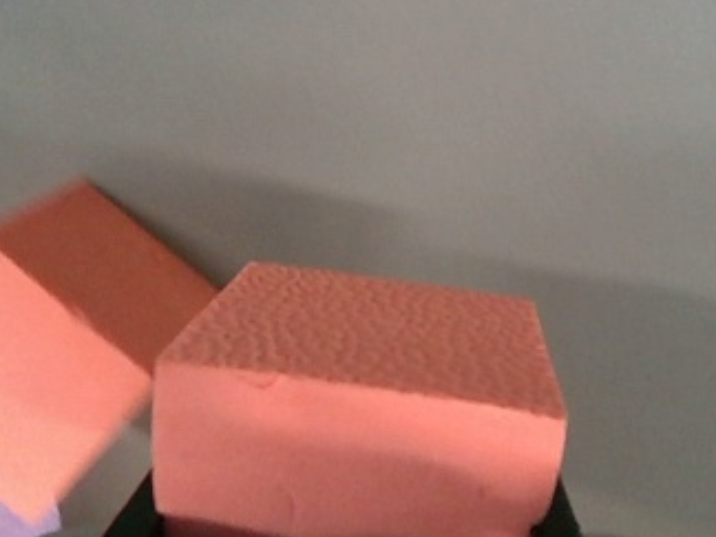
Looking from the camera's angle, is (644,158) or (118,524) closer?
(118,524)

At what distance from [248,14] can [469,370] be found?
0.154m

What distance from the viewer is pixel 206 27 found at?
0.250m

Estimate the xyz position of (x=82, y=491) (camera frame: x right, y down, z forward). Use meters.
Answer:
(-0.096, 0.077, 0.314)

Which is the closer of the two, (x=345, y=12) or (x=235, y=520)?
(x=235, y=520)

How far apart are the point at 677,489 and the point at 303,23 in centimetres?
18.8

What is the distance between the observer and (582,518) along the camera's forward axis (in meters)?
0.286

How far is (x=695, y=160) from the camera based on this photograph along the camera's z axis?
0.240 meters

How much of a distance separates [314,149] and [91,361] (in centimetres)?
8.7

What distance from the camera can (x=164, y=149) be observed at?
0.870 ft

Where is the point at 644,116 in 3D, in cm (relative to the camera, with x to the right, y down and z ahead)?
(8.2, -4.4, 23.8)

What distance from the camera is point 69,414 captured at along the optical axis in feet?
0.758

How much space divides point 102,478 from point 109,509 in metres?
0.013

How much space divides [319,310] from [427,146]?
0.371 ft

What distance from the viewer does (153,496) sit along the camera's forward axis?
137mm

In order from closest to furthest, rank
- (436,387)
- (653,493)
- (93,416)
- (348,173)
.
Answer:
(436,387), (93,416), (348,173), (653,493)

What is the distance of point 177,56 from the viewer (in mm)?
254

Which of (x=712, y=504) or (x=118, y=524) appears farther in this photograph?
(x=712, y=504)

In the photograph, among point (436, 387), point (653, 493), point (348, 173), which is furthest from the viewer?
point (653, 493)

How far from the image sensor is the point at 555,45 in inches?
9.27

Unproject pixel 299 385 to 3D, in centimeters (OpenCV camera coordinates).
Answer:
(-0.8, 1.6, 12.1)

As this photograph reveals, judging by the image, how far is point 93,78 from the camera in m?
0.261

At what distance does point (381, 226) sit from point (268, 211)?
35 millimetres
